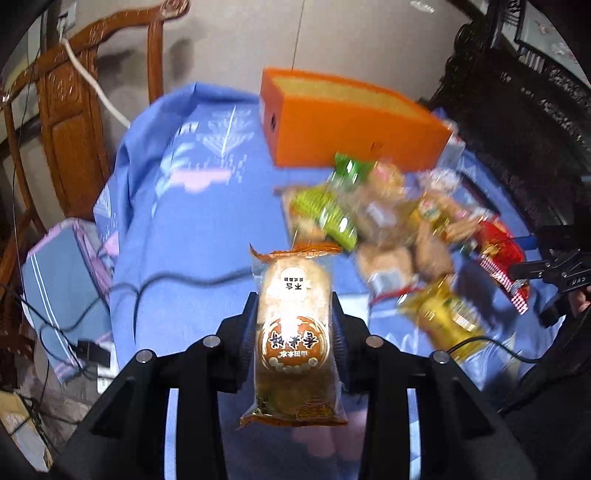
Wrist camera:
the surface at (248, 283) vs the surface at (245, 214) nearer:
The surface at (248, 283).
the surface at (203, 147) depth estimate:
0.348m.
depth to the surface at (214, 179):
0.299m.
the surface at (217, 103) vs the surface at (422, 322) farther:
The surface at (217, 103).
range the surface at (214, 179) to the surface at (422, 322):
0.317m.
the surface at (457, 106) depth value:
0.515m.
